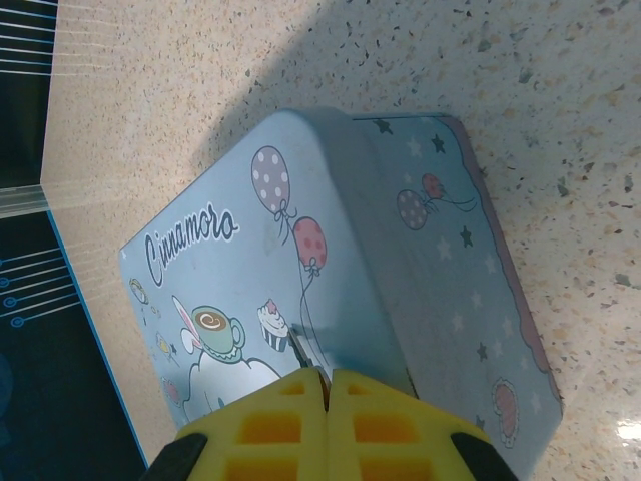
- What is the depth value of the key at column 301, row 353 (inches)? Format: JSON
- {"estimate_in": 4.2}
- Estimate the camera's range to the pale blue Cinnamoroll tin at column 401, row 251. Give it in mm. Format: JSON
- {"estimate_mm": 96}
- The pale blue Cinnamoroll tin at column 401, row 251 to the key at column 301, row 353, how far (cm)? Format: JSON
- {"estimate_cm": 3.9}
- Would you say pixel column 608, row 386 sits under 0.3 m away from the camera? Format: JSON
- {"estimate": true}
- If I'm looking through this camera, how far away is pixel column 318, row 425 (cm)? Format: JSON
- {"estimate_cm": 6.6}
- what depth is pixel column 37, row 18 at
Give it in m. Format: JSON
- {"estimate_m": 0.419}
